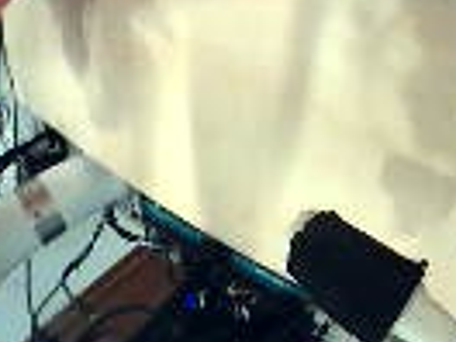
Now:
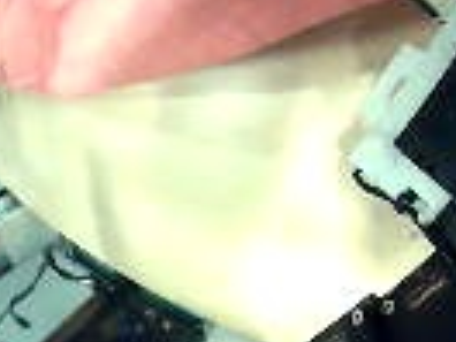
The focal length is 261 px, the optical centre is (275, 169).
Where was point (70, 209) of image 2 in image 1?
[165, 158]
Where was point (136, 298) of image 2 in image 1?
[217, 272]
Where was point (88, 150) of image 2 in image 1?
[228, 65]
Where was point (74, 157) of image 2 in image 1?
[193, 79]
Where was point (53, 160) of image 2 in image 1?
[146, 87]
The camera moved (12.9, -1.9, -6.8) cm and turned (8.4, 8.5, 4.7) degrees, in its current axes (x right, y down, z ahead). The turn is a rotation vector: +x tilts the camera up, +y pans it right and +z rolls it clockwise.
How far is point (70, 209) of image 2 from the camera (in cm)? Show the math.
Match in image 1: (165, 158)
Lens distortion: too large to triangulate
Depth by eye ~ 27.9 cm
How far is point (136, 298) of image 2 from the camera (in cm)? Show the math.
Match in image 1: (217, 272)
Lens distortion: too large to triangulate
Depth by eye ~ 37.6 cm
